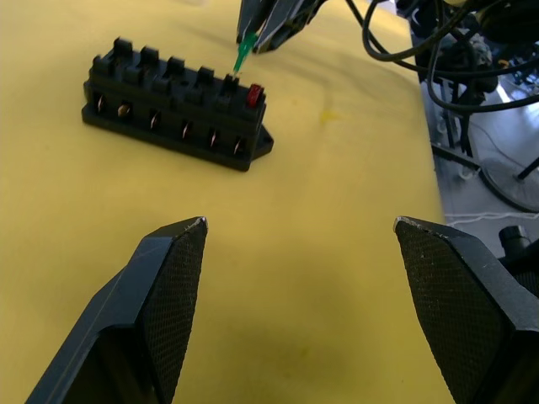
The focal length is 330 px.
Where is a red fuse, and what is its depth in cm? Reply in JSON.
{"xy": [255, 92], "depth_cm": 18.0}
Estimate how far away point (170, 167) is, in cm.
18.5
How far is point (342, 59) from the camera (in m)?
0.336
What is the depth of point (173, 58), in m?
0.181
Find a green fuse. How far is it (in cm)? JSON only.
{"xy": [246, 46], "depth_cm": 15.3}
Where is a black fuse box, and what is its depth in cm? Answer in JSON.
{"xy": [148, 98], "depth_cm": 17.5}
